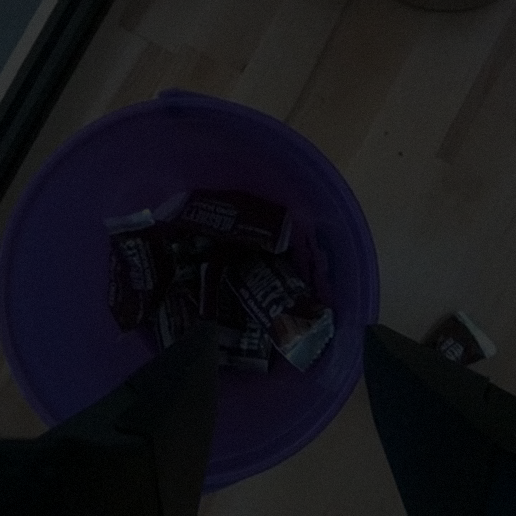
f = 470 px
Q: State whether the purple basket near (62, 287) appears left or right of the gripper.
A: Left
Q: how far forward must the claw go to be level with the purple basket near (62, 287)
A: 9.6 cm
